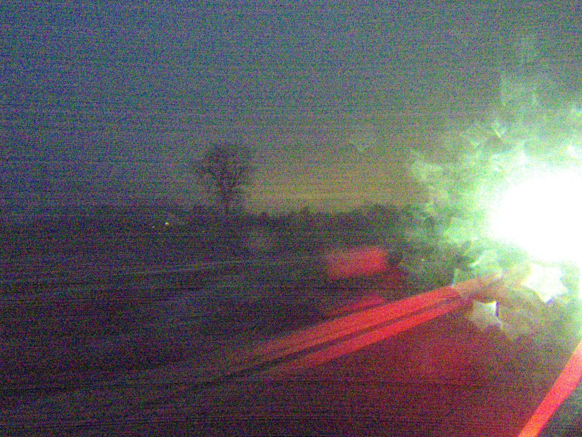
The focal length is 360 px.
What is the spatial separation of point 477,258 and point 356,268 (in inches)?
150

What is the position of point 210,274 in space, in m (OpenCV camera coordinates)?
(-1.94, 1.29, 8.77)

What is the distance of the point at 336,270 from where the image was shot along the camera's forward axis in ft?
31.5

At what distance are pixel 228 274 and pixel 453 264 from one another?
6.60m

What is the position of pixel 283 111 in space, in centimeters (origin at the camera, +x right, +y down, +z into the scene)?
(-4, -53, 185)

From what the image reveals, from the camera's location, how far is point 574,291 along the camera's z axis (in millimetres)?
7808

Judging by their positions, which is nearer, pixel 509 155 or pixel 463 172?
pixel 463 172

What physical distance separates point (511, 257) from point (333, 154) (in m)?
12.7

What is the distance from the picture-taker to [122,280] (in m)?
7.94

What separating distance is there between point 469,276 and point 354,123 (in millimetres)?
7944

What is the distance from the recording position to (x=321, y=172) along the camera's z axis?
242 cm

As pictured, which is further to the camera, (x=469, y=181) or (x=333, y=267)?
(x=469, y=181)

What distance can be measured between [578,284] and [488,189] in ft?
180

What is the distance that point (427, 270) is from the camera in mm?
9001

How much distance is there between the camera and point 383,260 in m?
9.89

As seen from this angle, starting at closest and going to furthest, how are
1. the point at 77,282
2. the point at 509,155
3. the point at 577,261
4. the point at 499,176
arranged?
the point at 77,282 < the point at 577,261 < the point at 499,176 < the point at 509,155

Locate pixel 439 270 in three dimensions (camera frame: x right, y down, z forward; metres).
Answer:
(3.56, 1.19, 8.66)

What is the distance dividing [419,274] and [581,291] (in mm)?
3299

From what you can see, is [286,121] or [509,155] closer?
[286,121]

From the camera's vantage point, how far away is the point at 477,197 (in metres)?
56.8

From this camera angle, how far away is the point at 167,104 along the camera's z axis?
138 centimetres

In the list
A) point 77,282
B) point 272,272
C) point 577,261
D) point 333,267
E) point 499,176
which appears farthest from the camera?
point 499,176

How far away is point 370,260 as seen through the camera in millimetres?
10729
